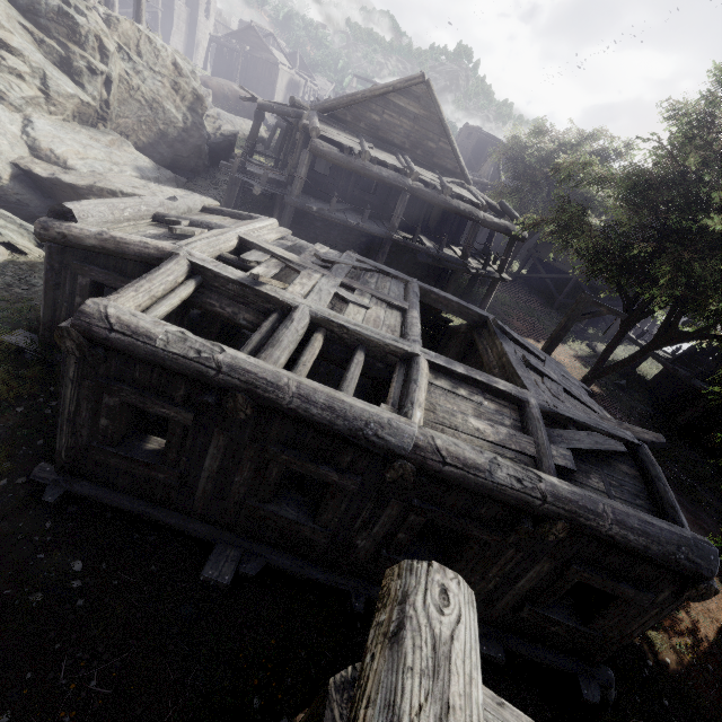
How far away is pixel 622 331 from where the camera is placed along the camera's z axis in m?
16.1

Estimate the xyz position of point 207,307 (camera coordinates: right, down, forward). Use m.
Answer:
(-2.71, -0.94, 6.35)

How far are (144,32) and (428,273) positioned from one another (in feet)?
56.8

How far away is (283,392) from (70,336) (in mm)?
2693

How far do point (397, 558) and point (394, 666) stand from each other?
475 cm

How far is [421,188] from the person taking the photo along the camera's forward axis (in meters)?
16.1

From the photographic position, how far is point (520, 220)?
55.6 feet

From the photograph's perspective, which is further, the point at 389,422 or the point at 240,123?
the point at 240,123

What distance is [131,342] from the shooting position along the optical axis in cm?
434

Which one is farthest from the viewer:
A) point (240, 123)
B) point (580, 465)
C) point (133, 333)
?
point (240, 123)

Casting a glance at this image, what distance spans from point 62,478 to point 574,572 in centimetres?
755

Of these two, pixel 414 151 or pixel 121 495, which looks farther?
pixel 414 151

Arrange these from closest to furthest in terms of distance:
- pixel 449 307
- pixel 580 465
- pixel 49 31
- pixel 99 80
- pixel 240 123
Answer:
pixel 580 465 < pixel 449 307 < pixel 49 31 < pixel 99 80 < pixel 240 123

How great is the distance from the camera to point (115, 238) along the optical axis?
6.21m

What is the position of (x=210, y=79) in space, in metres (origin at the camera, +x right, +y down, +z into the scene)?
(-16.24, -30.36, 38.94)

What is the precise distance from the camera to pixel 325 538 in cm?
540

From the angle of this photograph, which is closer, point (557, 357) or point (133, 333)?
point (133, 333)

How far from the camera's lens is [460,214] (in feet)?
56.3

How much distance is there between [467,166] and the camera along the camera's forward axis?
5722cm

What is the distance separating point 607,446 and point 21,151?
1703 cm

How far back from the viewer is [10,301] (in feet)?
26.8

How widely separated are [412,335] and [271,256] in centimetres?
369

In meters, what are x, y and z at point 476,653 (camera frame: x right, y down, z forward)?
(0.41, 1.03, 1.26)
